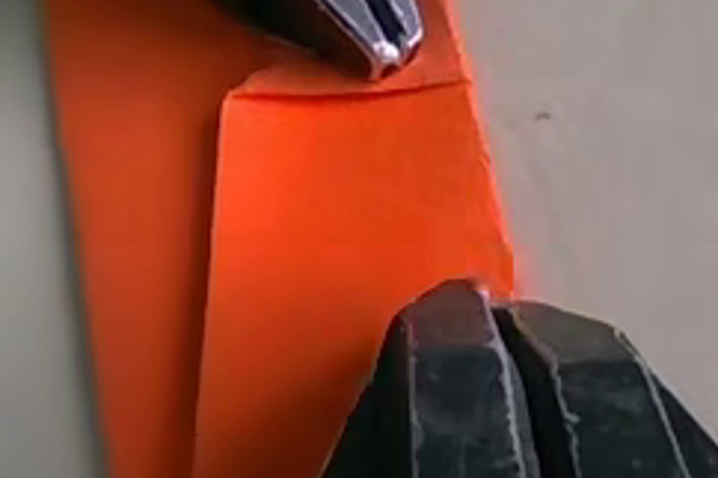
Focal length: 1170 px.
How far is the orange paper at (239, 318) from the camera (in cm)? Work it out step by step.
Actual size ≈ 4.2 cm
Edge pixels: (91, 340), (511, 279)
Size in the image = √((511 - 91)² + (340 - 279)²) = 424 px
Depth = focal length · actual size / size in the image = 1170 · 4.2 / 424 = 11.6 cm
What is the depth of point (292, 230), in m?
0.114
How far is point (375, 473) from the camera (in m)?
0.070
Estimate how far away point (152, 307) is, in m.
0.116
